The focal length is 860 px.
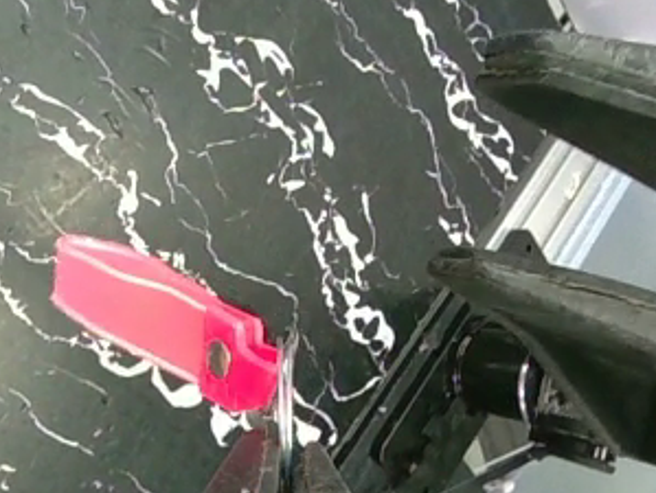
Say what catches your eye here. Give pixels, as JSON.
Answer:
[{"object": "keyring", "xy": [143, 310]}]

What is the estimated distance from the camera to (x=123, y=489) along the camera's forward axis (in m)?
0.41

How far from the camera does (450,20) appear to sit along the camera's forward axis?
21.88 inches

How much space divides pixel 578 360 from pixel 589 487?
583 mm

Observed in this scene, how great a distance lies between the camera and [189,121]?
17.09 inches

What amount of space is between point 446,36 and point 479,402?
0.23 meters

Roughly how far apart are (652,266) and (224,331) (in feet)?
2.09

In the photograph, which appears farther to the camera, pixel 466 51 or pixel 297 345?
pixel 466 51

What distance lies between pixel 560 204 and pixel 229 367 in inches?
20.47

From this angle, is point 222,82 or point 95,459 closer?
point 95,459

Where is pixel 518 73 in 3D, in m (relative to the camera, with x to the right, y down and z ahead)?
(0.029, -0.026, 0.135)

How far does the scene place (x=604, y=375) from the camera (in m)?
0.16

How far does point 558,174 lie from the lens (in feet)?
2.10

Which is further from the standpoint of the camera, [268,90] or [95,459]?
[268,90]

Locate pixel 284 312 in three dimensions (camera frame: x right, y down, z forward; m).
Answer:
(-0.025, 0.037, 0.478)

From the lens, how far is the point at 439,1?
1.801 ft

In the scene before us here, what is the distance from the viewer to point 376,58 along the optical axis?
0.52m

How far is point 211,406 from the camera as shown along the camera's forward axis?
0.45 m
